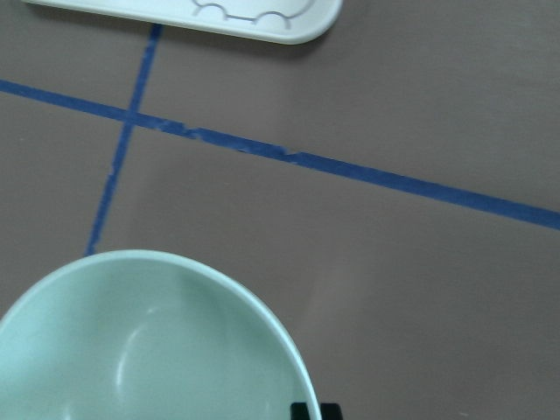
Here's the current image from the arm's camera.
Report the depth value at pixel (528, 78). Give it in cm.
25.0 cm
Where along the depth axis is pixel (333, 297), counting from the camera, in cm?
26.3 cm
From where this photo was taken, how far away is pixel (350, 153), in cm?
27.1 cm
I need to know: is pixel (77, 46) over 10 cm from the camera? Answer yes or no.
yes
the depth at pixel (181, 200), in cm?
29.5 cm
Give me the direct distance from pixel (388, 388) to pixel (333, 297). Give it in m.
0.063 m
